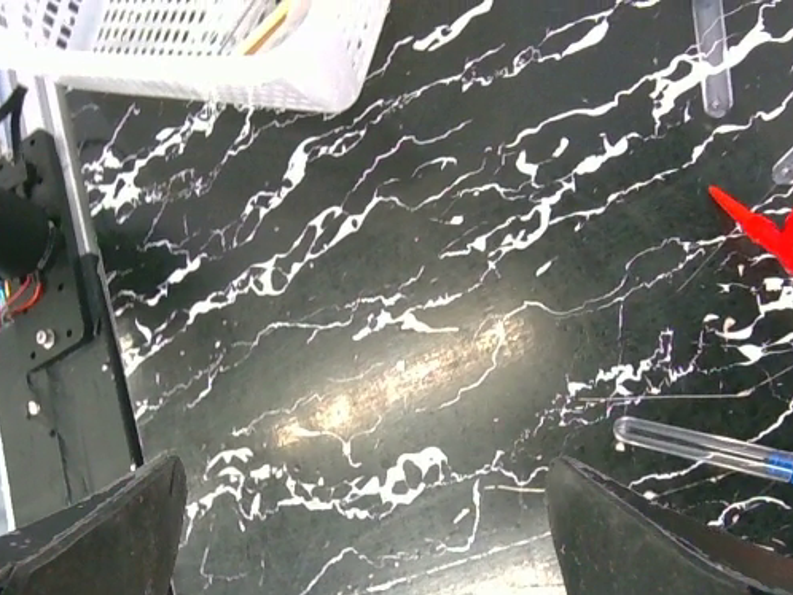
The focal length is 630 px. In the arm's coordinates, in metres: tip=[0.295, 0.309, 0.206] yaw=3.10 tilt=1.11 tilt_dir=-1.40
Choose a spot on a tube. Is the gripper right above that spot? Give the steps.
Tube: pixel (715, 451)
Spot straight below the gripper: (514, 491)
Gap right in the image ≈ 0.095 m
Gap up in the image ≈ 0.016 m
Image right, in the arm's axes = (cos(yaw), sin(yaw)) = (cos(3.10), sin(3.10)) = (-0.999, 0.042)
Image up, in the arm's axes = (-sin(yaw), cos(yaw)) = (-0.042, -0.999)
Move = gap right × image right + gap up × image up = 0.095 × (-0.999, 0.042) + 0.016 × (-0.042, -0.999) = (-0.096, -0.012) m
Target = tip + move = (0.295, 0.309) + (-0.096, -0.012) = (0.199, 0.297) m
Distance to move = √((-0.096)² + (-0.012)²) = 0.097 m
Lined up (within 0.02 m)? 0.097 ≥ 0.02, so no
